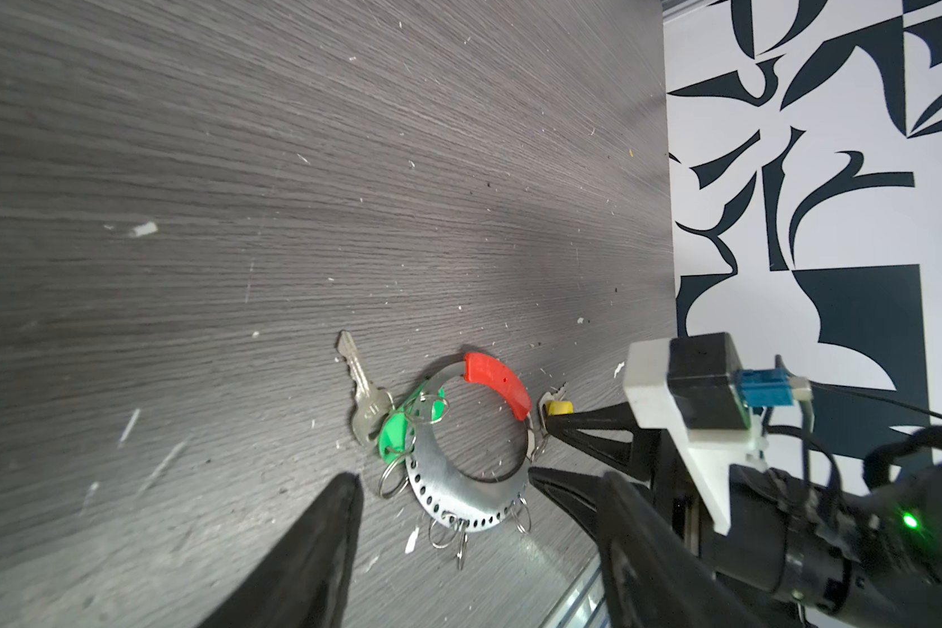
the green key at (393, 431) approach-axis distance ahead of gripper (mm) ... 77
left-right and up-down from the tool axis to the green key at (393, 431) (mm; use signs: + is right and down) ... (-39, 60)
